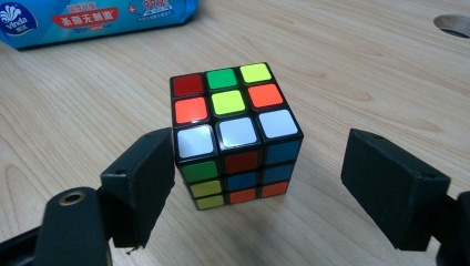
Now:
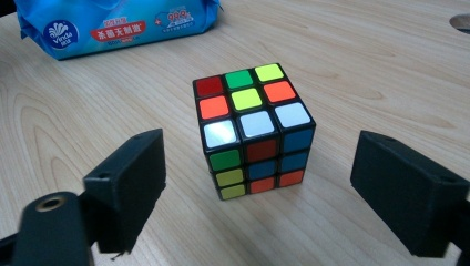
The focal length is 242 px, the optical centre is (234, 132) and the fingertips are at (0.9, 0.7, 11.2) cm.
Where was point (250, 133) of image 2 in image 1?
[229, 142]
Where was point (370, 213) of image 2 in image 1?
[361, 224]
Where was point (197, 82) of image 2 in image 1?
[175, 80]
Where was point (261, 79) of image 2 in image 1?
[246, 80]
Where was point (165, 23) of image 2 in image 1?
[140, 11]
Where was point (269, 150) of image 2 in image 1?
[251, 161]
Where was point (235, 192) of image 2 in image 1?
[213, 202]
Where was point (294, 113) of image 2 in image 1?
[280, 122]
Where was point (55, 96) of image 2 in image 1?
[14, 93]
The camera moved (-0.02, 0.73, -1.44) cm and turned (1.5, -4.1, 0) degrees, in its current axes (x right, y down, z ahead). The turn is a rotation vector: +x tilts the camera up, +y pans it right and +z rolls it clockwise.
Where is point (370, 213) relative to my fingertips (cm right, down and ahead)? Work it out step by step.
Match in image 1: (361, 224)
Lens distortion: small
With the camera's turn undone = (361, 224) rotated by (-1.5, 4.1, 0) degrees = (386, 235)
Parallax in y = 235 - 213 = 22 px
Pixels from centre = 235 - 132 = 103 px
Depth = (focal length × move down - pixels from centre × move ahead) / parallax = (242 × 0.73 - 103 × (-1.44)) / 22 = (176.66 - (-148.32)) / 22 = 324.98 / 22 = 14.8 cm
Right of the camera = (x - centre x) × depth / focal length = (370 - 234) × 14.8 / 242 = 8.3 cm
Down from the camera = (y - centre y) × depth / focal length = (213 - 132) × 14.8 / 242 = 5.0 cm
Offset = (right, down, depth) - fingertips = (8.3, 5.0, 14.8) - (0.9, 0.7, 11.2) = (7.4, 4.3, 3.6) cm
Between the fingers? no
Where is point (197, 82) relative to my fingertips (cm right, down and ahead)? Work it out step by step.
Match in image 1: (175, 80)
Lens distortion: small
With the camera's turn undone = (175, 80) rotated by (-1.5, 4.1, 0) degrees = (193, 87)
Parallax in y = 87 - 82 = 5 px, too small to triangulate
Depth by eye ≈ 14.2 cm
Right of the camera = (x - centre x) × depth / focal length = (197 - 234) × 14.2 / 242 = -2.2 cm
Down from the camera = (y - centre y) × depth / focal length = (82 - 132) × 14.2 / 242 = -2.9 cm
Offset = (right, down, depth) - fingertips = (-2.2, -2.9, 14.2) - (0.9, 0.7, 11.2) = (-3.1, -3.6, 3.0) cm
Between the fingers? no
